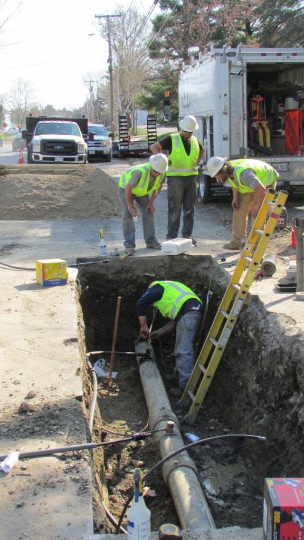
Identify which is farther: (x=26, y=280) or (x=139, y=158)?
(x=139, y=158)

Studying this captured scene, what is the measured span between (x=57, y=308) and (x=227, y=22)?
26689 mm

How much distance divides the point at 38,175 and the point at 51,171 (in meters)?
0.52

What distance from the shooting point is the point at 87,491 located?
2941 millimetres

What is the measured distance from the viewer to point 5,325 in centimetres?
544

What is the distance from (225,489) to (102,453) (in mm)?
1142

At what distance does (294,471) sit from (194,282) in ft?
13.1

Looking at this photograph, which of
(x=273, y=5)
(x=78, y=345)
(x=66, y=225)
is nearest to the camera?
(x=78, y=345)

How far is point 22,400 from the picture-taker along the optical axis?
154 inches

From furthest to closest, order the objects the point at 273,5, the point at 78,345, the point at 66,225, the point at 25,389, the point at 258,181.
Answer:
the point at 273,5 → the point at 66,225 → the point at 258,181 → the point at 78,345 → the point at 25,389

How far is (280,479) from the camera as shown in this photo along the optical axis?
254 centimetres

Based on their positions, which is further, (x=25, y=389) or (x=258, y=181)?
(x=258, y=181)

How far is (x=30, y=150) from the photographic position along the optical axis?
57.5 feet

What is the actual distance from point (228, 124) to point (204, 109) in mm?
1608

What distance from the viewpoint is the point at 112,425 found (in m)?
5.64

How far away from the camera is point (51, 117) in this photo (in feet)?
65.0

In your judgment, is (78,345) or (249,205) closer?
(78,345)

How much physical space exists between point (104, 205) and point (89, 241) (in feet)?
11.6

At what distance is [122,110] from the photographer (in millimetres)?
57719

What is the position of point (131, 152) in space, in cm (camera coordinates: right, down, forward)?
(-103, -596, 2694)

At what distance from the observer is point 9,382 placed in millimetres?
4188

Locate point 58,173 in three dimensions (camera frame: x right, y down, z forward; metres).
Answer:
(-2.52, -2.60, 14.34)

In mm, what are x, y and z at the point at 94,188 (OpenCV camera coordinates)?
(-1482, -2091, 13602)
